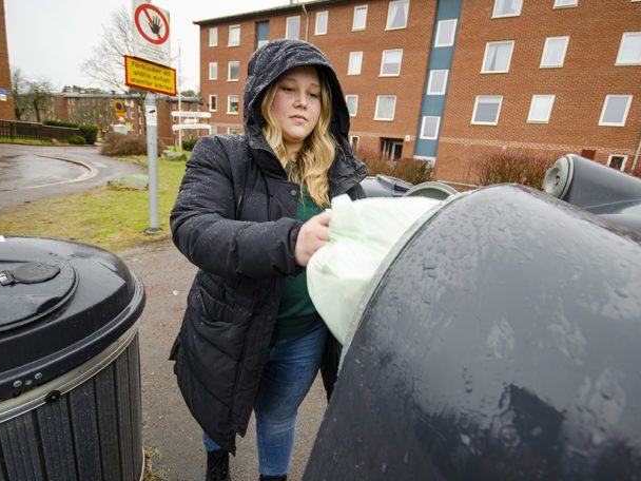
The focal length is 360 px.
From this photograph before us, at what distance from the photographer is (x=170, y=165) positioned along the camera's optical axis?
616 inches

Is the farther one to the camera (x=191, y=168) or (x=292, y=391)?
(x=292, y=391)

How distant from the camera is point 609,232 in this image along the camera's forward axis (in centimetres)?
58

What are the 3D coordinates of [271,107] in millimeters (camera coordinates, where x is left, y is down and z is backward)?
(198, -547, -1464)

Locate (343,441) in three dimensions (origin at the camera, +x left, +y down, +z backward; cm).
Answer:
(-4, 32, -57)

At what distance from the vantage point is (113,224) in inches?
231

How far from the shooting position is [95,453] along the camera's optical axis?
1.26 metres

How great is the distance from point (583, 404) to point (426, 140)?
2421cm

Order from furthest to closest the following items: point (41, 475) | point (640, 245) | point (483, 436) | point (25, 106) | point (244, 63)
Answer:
1. point (25, 106)
2. point (244, 63)
3. point (41, 475)
4. point (640, 245)
5. point (483, 436)

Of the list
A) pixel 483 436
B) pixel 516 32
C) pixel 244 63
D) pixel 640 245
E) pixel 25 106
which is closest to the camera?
pixel 483 436

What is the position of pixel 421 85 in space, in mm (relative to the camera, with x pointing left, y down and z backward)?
(-6357, -9708, -22073)

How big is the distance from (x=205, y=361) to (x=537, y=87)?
889 inches

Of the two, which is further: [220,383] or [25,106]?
[25,106]

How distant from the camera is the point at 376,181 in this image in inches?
157

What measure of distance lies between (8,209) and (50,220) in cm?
125

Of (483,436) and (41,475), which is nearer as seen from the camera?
(483,436)

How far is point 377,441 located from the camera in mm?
523

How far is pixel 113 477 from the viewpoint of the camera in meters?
1.40

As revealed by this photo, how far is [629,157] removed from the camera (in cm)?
1704

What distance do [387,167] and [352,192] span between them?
10.3 m

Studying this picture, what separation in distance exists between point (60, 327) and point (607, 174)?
7.18 feet

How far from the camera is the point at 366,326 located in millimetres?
565

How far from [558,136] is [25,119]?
5834 centimetres
